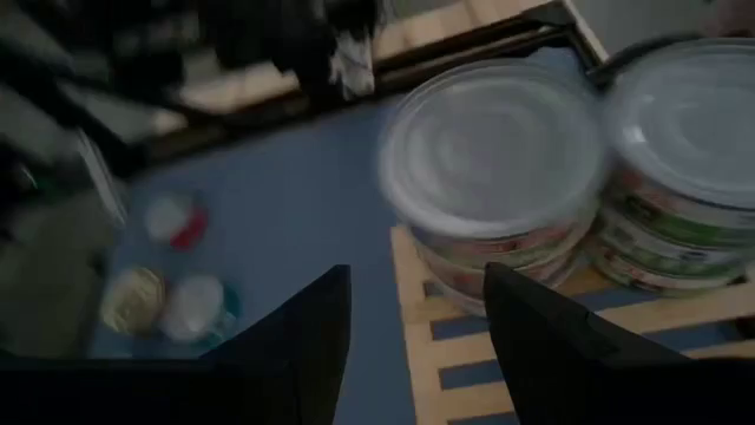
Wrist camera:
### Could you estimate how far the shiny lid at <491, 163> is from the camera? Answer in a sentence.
It's roughly 148 mm from the lens.

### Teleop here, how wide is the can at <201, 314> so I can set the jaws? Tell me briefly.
Probably around 82 mm.

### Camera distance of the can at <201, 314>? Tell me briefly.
435 mm or so.

